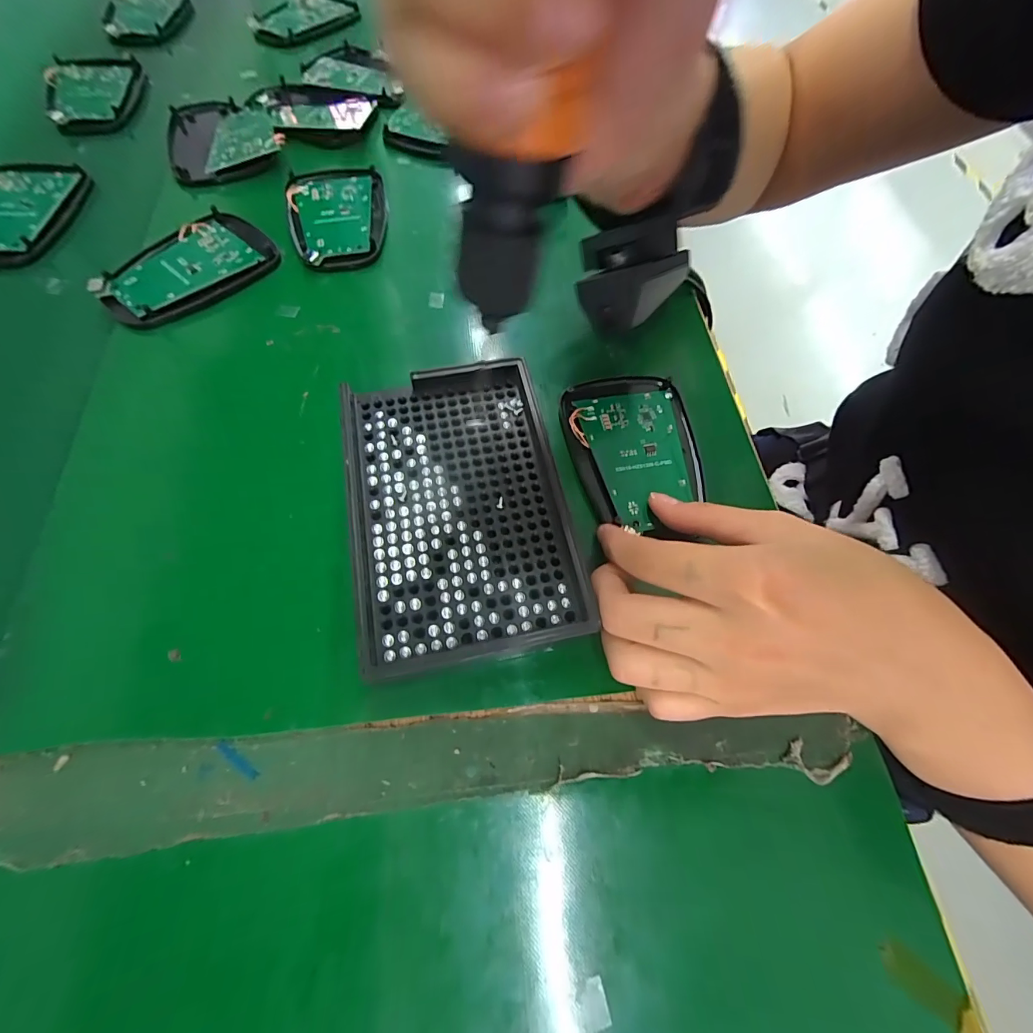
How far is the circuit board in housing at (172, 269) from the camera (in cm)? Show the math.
Edges: (110, 314), (260, 230)
Real span ~ 10.2 cm
Span in the image = sqrt((260 - 110)**2 + (314 - 230)**2) = 172 px
Focal length ~ 440 px
Depth = focal length * real span / span in the image = 440 * 10.2 / 172 = 26.1 cm
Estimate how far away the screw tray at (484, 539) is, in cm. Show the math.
Edges: (430, 371), (482, 659)
Real span ~ 13.2 cm
Span in the image = sqrt((482 - 430)**2 + (659 - 371)**2) = 293 px
Depth = focal length * real span / span in the image = 440 * 13.2 / 293 = 19.8 cm
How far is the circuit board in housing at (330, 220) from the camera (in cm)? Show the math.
Edges: (336, 169), (336, 272)
Real span ~ 6.7 cm
Span in the image = 272 - 169 = 103 px
Depth = focal length * real span / span in the image = 440 * 6.7 / 103 = 28.6 cm
